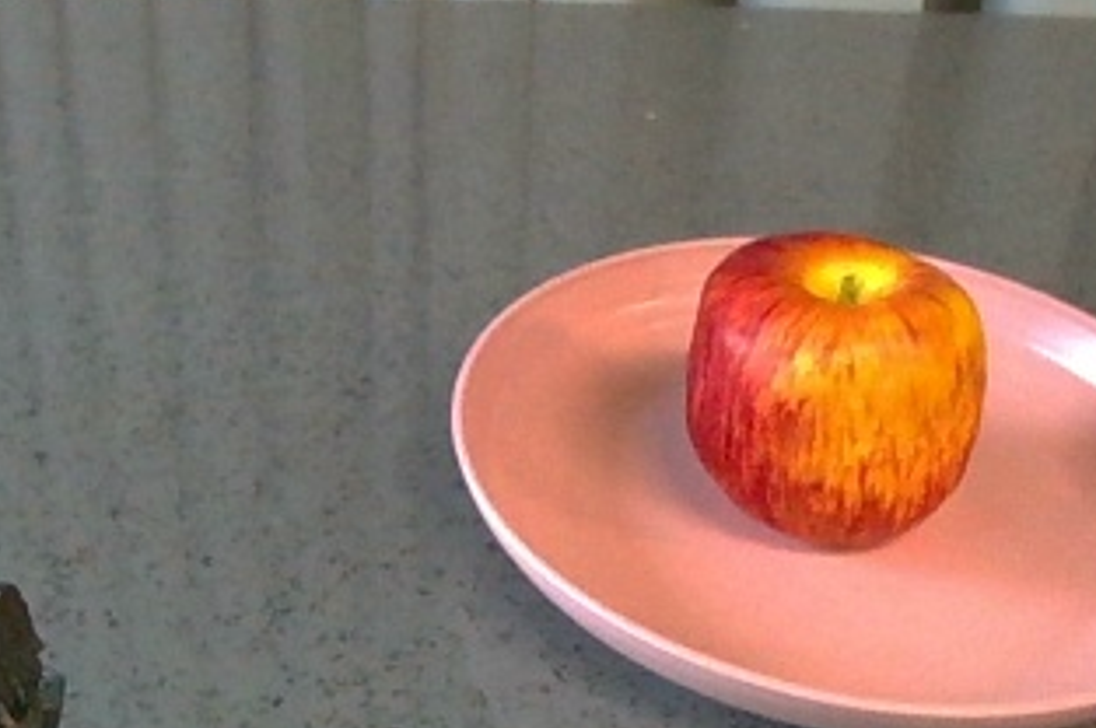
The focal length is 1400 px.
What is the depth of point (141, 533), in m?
0.348
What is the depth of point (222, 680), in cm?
30.4
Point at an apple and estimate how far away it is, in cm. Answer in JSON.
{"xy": [838, 358], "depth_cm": 30.6}
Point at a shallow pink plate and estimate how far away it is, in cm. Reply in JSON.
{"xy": [1055, 596], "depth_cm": 32.5}
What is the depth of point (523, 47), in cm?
67.4
